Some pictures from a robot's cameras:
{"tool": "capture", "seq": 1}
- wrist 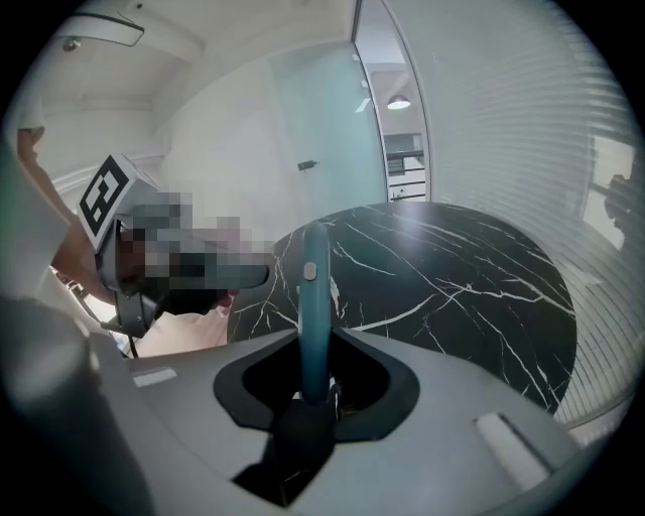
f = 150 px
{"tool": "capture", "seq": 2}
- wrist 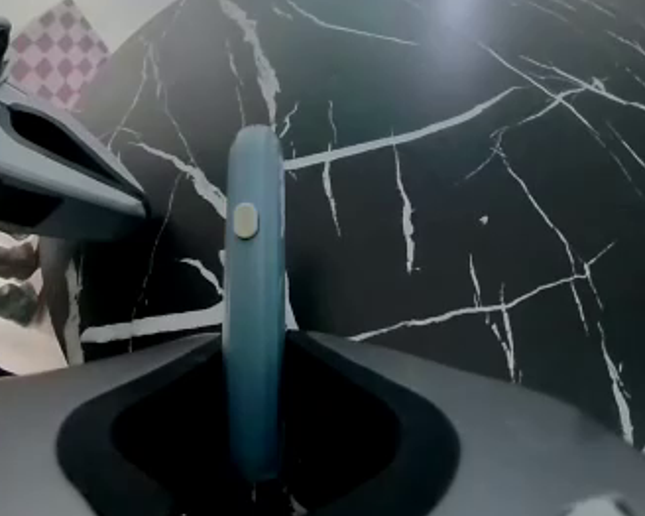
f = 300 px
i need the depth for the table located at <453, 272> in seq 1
8.7 inches
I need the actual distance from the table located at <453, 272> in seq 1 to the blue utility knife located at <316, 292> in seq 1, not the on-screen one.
10.8 inches
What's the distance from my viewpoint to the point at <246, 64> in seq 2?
8.0 inches
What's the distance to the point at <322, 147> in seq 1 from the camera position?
57.1 inches
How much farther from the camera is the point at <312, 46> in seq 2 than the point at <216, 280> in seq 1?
3.7 inches
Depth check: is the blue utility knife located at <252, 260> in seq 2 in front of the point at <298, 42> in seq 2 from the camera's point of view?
yes
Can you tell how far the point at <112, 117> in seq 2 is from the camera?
8.3 inches
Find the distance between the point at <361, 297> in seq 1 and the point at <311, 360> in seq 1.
7.0 inches
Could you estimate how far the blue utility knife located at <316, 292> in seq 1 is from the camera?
3.5 inches
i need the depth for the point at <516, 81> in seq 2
6.0 inches
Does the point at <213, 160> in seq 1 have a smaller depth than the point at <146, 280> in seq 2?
no
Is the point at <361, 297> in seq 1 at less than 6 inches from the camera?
no
